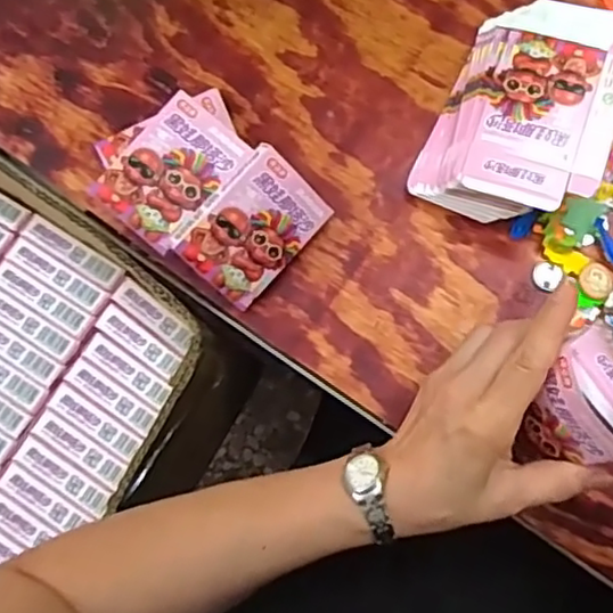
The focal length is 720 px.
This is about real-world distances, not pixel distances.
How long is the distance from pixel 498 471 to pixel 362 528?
0.253 ft

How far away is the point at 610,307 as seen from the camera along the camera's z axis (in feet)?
1.53

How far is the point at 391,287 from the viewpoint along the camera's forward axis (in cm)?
49.7

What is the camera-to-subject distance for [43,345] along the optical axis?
1.887ft

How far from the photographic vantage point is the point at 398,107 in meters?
0.52

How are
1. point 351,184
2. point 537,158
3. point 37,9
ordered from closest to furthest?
point 537,158
point 351,184
point 37,9

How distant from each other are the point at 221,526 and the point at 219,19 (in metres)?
0.37

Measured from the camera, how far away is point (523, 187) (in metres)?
0.44

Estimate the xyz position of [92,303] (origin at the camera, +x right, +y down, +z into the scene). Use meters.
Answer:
(-0.162, -0.005, 0.575)

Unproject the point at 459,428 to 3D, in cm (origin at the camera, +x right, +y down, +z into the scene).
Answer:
(7.8, 6.1, 36.6)

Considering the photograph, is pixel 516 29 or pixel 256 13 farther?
pixel 256 13

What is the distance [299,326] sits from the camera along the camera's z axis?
1.649 feet

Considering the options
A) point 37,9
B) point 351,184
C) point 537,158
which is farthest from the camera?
point 37,9

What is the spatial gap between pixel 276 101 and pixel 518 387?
0.960 ft

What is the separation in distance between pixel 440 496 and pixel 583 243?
21.7cm

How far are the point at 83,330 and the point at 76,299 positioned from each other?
0.084 feet

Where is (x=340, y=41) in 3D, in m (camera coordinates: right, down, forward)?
(0.026, -0.203, 0.534)

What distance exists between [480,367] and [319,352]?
0.475ft

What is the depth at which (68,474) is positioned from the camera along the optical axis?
562mm

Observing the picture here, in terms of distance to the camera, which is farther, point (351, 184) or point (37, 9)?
point (37, 9)

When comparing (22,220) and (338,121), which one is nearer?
(338,121)

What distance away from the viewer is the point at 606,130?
1.444 ft

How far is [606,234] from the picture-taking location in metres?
0.47
